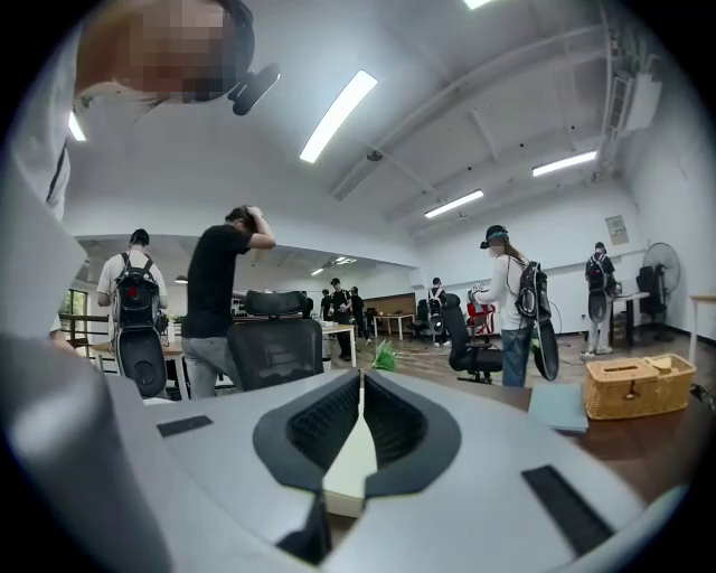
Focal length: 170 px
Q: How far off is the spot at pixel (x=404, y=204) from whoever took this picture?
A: 375.7 cm
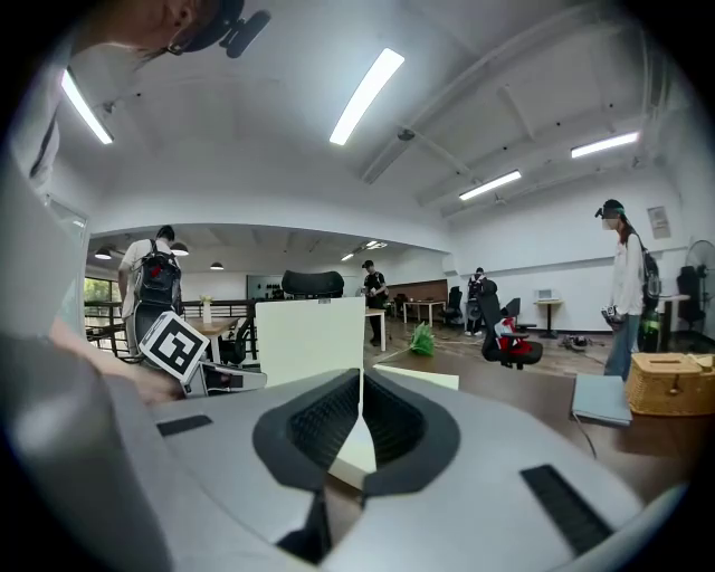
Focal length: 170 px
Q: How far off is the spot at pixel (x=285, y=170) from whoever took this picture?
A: 245.1 cm
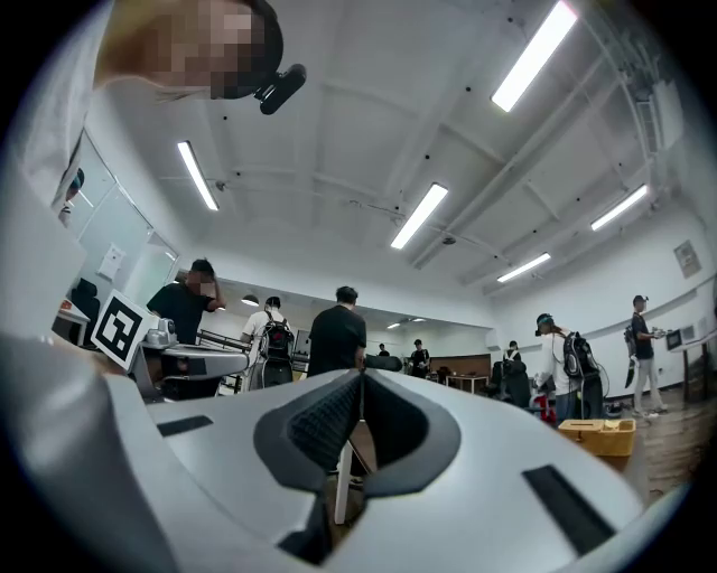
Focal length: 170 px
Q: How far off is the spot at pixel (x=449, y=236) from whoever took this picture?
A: 242.7 cm
